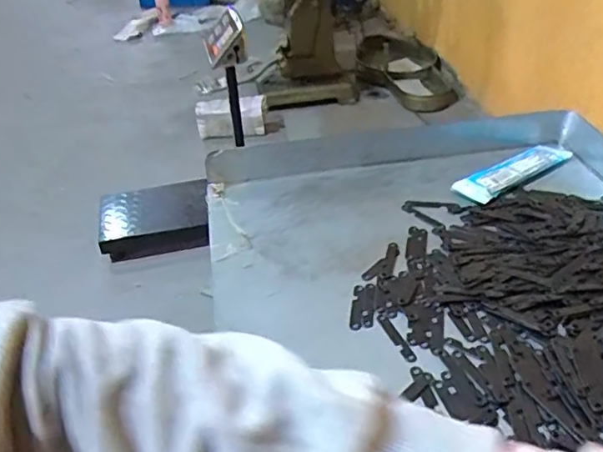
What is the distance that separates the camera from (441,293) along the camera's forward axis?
47.9cm

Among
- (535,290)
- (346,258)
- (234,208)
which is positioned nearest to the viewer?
(535,290)

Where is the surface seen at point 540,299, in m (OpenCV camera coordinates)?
(0.180, 0.056, 0.462)

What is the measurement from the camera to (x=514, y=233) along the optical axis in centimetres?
54.2

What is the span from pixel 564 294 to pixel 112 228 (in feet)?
5.228

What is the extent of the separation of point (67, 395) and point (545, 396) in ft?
0.946

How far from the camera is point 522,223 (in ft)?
1.814

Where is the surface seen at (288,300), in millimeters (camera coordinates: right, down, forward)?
(-11, 61, 491)

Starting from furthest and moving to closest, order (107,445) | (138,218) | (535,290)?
(138,218) → (535,290) → (107,445)

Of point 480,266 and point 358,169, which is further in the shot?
point 358,169

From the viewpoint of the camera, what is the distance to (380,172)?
650 mm

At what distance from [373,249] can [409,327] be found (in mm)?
97

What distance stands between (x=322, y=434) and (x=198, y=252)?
1.648 metres

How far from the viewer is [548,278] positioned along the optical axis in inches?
18.96

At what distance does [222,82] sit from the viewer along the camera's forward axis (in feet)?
8.119

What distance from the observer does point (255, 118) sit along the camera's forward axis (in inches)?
97.15

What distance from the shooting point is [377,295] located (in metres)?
0.484

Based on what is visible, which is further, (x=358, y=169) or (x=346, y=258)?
(x=358, y=169)

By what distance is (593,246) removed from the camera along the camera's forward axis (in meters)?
0.505

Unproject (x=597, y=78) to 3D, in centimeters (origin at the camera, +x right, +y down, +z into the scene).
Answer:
(85.6, -42.6, 177.7)

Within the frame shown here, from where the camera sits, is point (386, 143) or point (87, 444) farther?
point (386, 143)

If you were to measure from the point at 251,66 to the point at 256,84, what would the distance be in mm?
110

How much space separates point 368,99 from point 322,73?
0.281m
